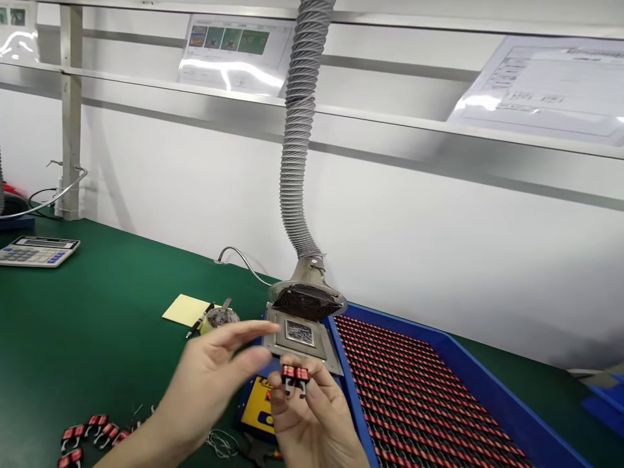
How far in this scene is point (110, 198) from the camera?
2.306 ft

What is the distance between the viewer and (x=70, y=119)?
473mm

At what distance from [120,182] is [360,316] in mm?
1159

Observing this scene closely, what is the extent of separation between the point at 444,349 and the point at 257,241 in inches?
27.79

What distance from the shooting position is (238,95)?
565 mm

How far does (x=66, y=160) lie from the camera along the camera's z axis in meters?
0.523

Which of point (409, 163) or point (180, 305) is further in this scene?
point (409, 163)

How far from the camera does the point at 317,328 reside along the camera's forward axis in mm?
476

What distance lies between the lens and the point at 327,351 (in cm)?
42.4

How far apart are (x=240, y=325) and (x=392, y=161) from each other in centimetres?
72.7

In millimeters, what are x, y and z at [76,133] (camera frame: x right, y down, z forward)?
(-838, -503, 502)

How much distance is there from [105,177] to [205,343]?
1.058 meters

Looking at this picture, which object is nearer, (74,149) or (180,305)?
(180,305)

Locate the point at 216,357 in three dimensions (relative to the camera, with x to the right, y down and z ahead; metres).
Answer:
(-0.084, 0.152, 0.170)

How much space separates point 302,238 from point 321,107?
1.590ft

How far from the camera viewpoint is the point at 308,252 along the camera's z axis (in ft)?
2.110

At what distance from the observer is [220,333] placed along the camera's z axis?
0.556 feet

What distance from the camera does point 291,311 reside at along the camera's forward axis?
502mm

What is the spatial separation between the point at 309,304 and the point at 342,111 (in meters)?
0.660

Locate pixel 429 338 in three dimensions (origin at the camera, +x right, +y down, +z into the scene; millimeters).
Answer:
(329, 422, 784)
